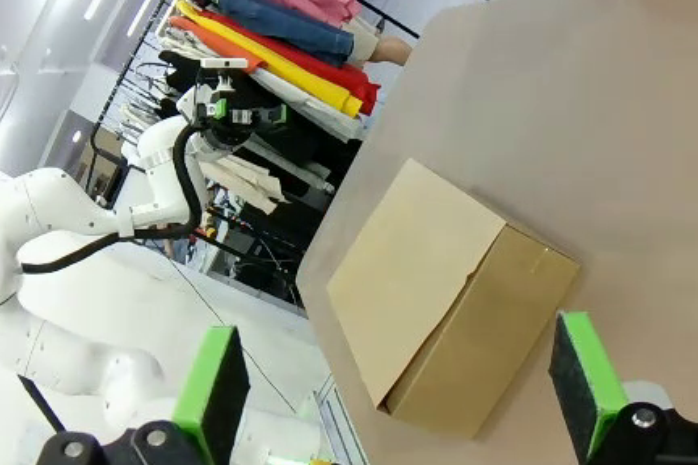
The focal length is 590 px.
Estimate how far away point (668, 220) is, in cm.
39.2
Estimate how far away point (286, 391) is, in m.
2.07
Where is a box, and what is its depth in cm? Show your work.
Location: (445, 315)
Endpoints: (375, 406), (495, 213)
Size in pixels = sqrt((495 - 375)^2 + (406 - 213)^2) = 227 px
Physical size: about 18.0 cm
Depth = focal length * physical size / size in pixels = 590 * 18.0 / 227 = 46.8 cm
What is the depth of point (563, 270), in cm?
44.6
